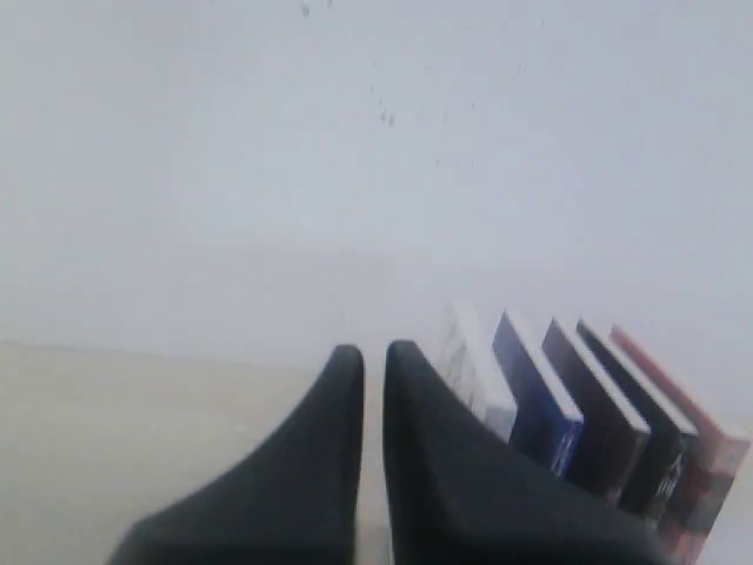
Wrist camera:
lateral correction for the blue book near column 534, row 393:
right
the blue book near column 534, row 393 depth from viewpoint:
0.348 m
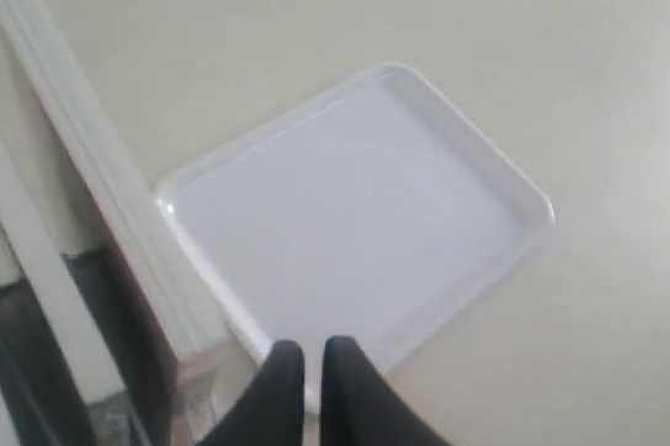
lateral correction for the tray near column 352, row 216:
right
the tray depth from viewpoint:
0.442 m
